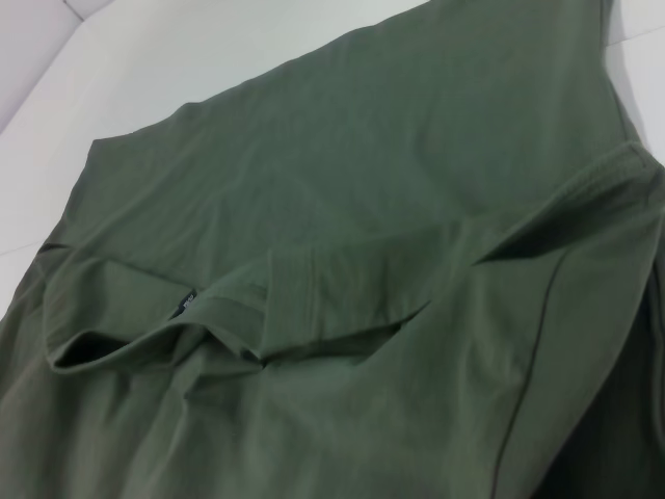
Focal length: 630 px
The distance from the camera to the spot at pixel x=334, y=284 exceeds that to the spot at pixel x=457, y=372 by 0.078 metres.
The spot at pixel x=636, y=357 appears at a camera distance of 0.235 metres.
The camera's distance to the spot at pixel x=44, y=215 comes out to 0.663 metres.
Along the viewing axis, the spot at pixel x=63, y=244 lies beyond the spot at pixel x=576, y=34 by 0.209 metres.
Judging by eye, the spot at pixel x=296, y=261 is 0.375 metres from the camera.
